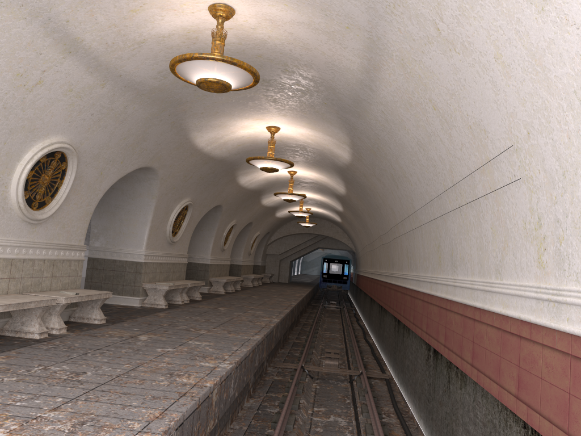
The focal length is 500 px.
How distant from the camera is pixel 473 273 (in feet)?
16.2

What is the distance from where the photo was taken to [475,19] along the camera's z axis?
10.8ft

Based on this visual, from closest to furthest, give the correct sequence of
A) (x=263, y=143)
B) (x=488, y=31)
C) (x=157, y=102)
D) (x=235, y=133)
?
(x=488, y=31) → (x=157, y=102) → (x=235, y=133) → (x=263, y=143)

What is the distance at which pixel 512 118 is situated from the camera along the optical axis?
3439 millimetres

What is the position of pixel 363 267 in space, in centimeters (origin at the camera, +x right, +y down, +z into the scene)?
(342, 233, 2358)

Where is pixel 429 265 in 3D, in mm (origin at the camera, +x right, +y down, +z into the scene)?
(1995, 687, 7206)

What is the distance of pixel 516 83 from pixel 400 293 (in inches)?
294

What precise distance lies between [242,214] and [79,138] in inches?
478

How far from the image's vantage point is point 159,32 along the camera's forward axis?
6096 millimetres

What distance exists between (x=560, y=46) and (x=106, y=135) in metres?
6.65

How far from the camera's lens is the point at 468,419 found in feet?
16.8

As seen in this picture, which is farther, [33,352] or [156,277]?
[156,277]

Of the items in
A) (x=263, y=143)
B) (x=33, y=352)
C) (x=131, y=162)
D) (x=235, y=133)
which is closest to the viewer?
(x=33, y=352)

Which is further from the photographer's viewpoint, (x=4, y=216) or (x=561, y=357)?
(x=4, y=216)

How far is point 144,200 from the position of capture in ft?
36.1

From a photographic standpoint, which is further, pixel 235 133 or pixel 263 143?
pixel 263 143

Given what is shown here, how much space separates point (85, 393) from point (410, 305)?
5.97 m

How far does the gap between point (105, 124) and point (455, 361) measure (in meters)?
5.77

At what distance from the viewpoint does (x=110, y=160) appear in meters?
8.33

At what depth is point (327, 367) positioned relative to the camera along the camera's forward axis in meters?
10.9

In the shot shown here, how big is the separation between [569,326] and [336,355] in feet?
30.5

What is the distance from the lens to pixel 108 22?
558 cm

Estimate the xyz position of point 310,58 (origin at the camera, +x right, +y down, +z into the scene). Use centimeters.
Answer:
(25, -205, 646)
